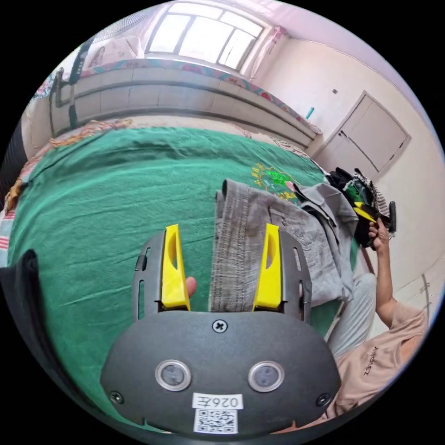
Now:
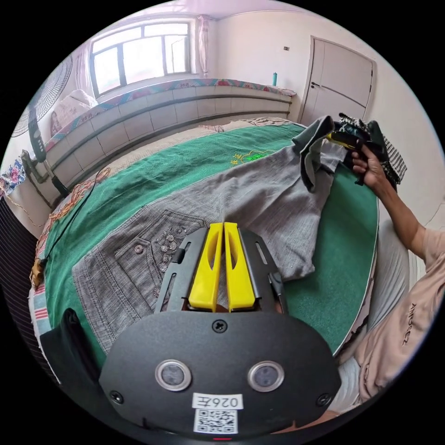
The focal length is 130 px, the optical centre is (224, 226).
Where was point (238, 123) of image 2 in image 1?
[265, 137]
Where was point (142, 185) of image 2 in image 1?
[162, 150]
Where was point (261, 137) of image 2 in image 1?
[282, 159]
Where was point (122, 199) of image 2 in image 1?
[137, 154]
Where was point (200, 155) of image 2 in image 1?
[228, 149]
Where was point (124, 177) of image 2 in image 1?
[147, 134]
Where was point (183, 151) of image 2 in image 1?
[212, 138]
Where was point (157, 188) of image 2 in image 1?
[176, 160]
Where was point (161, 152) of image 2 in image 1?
[190, 129]
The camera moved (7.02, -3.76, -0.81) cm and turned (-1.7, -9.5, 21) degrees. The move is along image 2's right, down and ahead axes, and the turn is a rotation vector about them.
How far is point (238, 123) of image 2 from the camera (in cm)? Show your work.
Same point in image 1: (265, 137)
Lens distortion: too large to triangulate
Estimated depth ≈ 78.9 cm
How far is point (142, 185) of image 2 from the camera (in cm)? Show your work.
Same point in image 1: (162, 150)
Lens distortion: too large to triangulate
Estimated depth ≈ 39.3 cm
